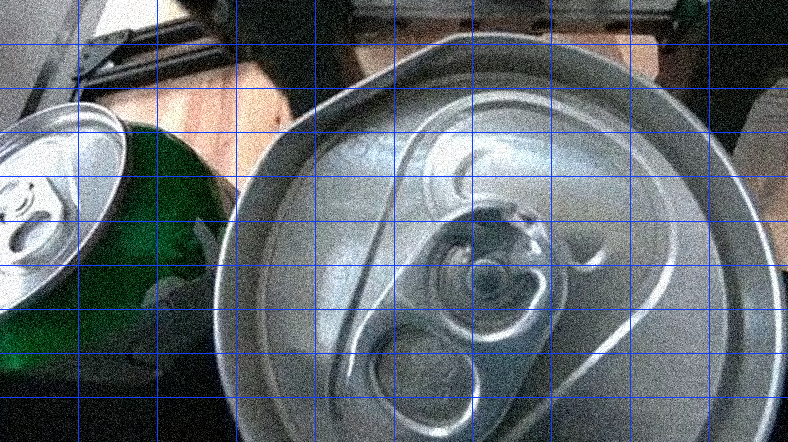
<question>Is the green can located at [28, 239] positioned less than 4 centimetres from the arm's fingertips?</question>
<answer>nope</answer>
